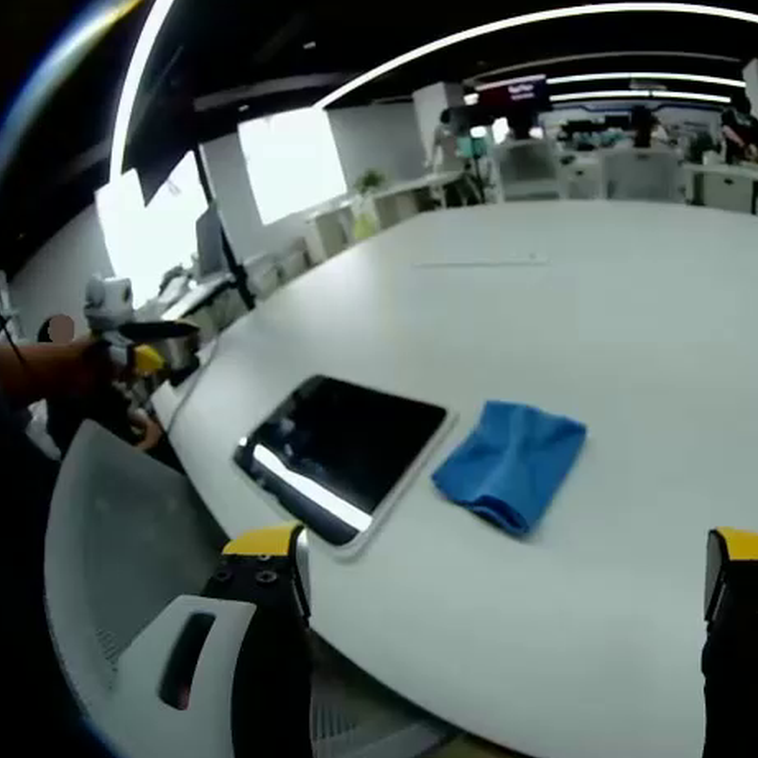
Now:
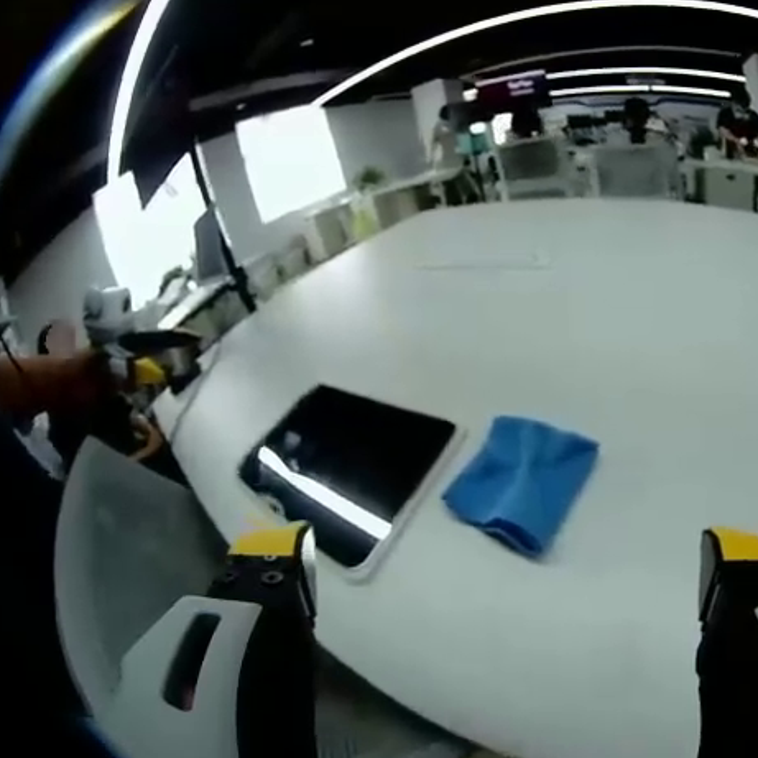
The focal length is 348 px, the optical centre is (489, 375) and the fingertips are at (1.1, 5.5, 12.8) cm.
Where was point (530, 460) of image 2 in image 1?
[519, 442]
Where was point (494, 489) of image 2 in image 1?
[482, 469]
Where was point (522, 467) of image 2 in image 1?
[510, 448]
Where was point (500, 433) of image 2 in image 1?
[491, 417]
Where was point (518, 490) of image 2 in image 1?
[506, 470]
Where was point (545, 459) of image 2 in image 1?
[534, 441]
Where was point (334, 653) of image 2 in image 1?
[323, 636]
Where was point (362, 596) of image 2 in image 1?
[350, 575]
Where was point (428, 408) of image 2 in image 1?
[421, 395]
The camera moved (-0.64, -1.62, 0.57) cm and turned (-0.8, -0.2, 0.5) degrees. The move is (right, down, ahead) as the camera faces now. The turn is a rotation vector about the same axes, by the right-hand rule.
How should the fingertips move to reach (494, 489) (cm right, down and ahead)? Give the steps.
In image 1: (482, 469)
Lens distortion: too large to triangulate
Depth by eye ≈ 23.4 cm
Right of the camera ≈ 0.3 cm
Down from the camera ≈ 8.0 cm
Offset = (right, down, depth) - fingertips = (0.3, 8.0, 23.4) - (1.1, 5.5, 12.8) = (-0.8, 2.5, 10.6) cm
Is that point where the fingertips would close? no
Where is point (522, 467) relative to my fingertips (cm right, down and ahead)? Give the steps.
In image 1: (510, 448)
Lens distortion: too large to triangulate
Depth by eye ≈ 24.0 cm
Right of the camera ≈ 2.3 cm
Down from the camera ≈ 6.6 cm
Offset = (right, down, depth) - fingertips = (2.3, 6.6, 24.0) - (1.1, 5.5, 12.8) = (1.2, 1.1, 11.2) cm
Is that point where the fingertips would close? no
